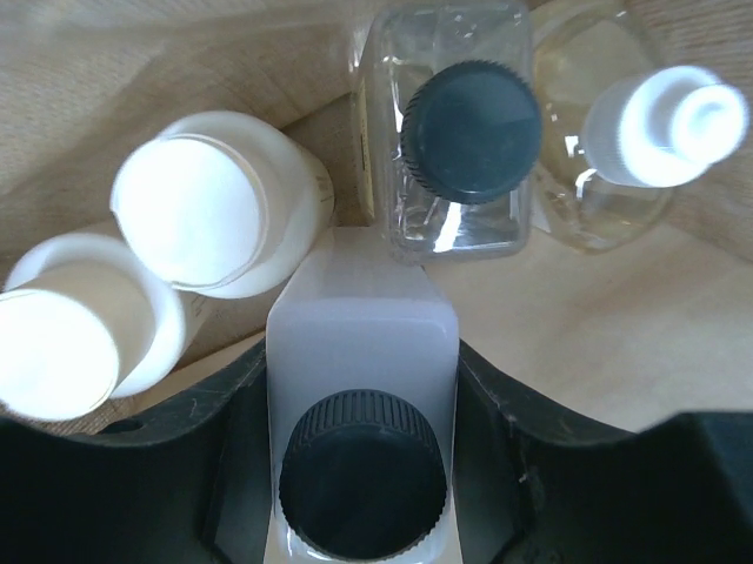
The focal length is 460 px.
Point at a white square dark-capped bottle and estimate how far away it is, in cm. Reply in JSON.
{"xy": [360, 310], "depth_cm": 10.9}
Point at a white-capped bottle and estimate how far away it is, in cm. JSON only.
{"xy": [641, 129], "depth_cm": 11.7}
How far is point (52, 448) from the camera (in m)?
0.042
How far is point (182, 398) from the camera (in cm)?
9.1
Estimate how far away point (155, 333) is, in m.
0.173
